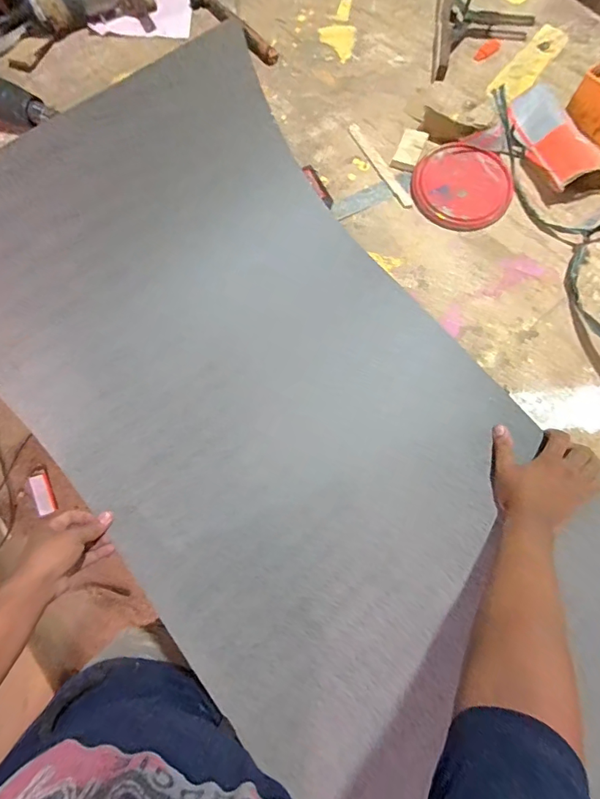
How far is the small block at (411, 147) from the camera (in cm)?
75.9
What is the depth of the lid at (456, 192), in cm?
73.1
